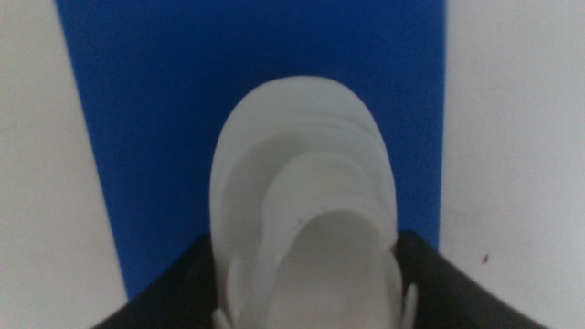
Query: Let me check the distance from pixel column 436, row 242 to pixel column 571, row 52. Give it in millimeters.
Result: Best guess: 71 millimetres.
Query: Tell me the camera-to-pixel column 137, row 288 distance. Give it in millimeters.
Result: It's about 151 millimetres away.
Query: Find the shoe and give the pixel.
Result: I can't find the shoe in this picture.
